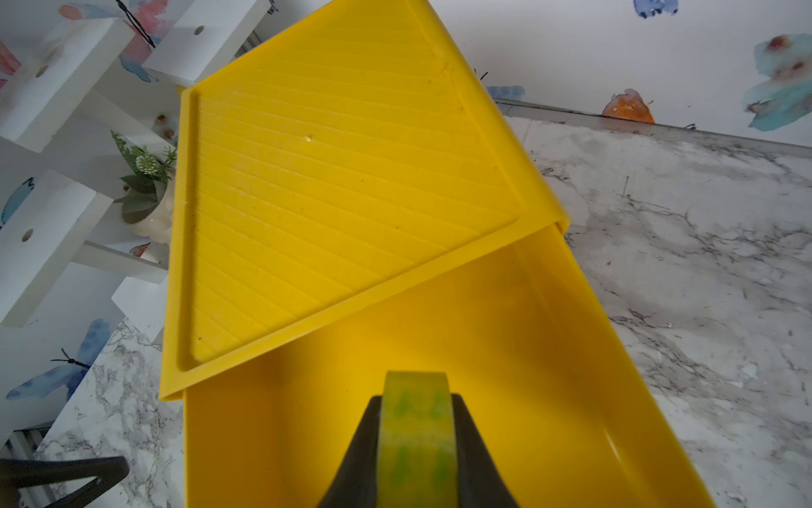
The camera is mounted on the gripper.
Query: Measure how far the yellow-green tape roll at x=415, y=443 is from the gripper's fingertips.
Result: 0.029m.
